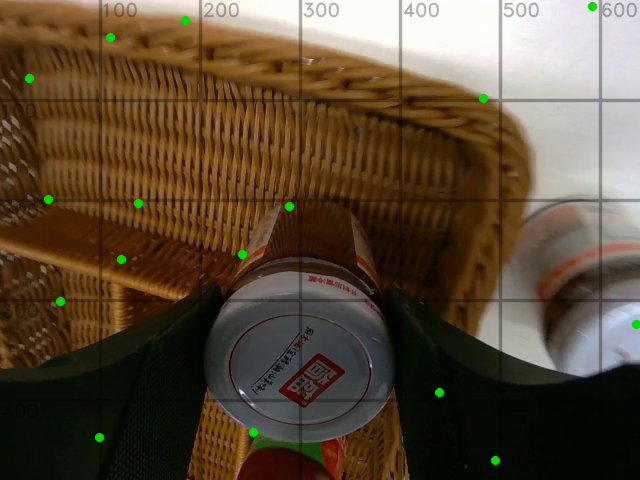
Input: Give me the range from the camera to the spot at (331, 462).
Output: 203 mm.
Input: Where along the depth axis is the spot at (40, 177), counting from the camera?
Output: 258 mm.
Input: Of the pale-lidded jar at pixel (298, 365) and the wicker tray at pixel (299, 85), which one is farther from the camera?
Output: The wicker tray.
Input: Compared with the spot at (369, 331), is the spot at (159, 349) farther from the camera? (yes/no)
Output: No.
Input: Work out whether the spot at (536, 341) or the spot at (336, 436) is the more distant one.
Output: The spot at (536, 341).
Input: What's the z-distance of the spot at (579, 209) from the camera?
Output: 190 mm.
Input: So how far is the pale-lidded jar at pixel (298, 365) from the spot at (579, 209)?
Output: 162 mm.
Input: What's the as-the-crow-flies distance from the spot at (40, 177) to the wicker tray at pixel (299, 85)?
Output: 208 mm.
